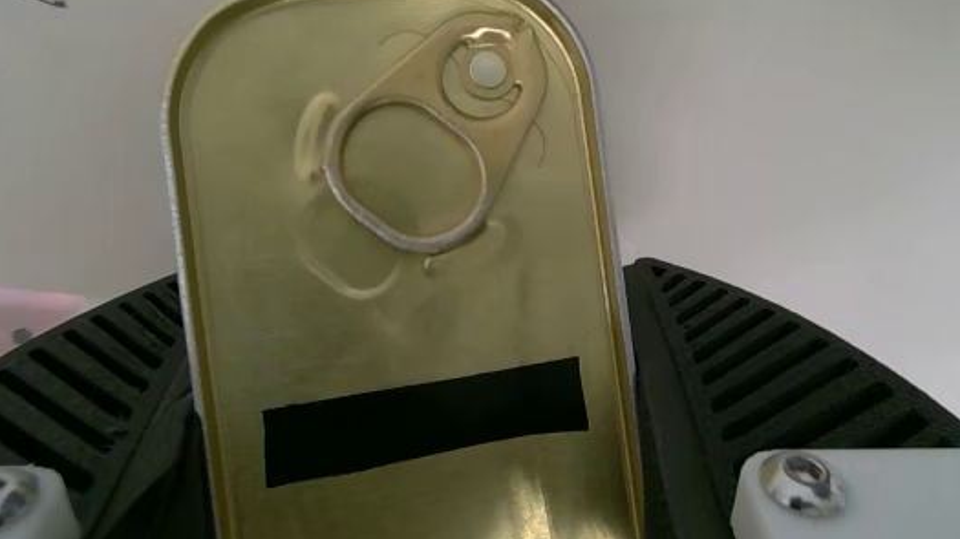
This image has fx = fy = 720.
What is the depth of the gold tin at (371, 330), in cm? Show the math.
Physical size ≈ 5.6 cm
Edge pixels: (192, 351), (619, 303)
Size in pixels = √((619 − 192)² + (351 − 303)²) = 430 px
Depth = focal length × physical size / size in pixels = 720 × 5.6 / 430 = 9.4 cm
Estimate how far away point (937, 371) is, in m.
0.178
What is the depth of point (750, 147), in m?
0.160
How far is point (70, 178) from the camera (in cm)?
13.1
